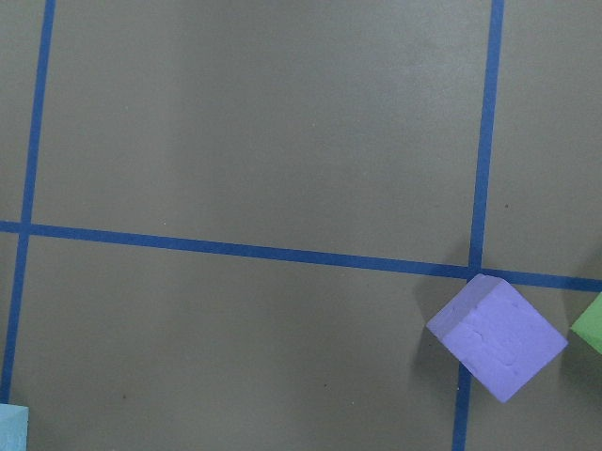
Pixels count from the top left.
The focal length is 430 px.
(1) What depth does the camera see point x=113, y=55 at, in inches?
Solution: 15.3 in.
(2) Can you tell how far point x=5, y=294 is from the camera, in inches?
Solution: 15.4 in.
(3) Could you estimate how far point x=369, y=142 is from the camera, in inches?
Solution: 14.3 in.
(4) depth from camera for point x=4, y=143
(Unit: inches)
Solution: 15.6 in.
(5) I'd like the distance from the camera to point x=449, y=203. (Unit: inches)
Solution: 14.0 in.
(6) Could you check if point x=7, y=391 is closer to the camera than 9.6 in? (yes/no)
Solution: No.
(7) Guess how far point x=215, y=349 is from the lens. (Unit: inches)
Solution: 14.5 in.
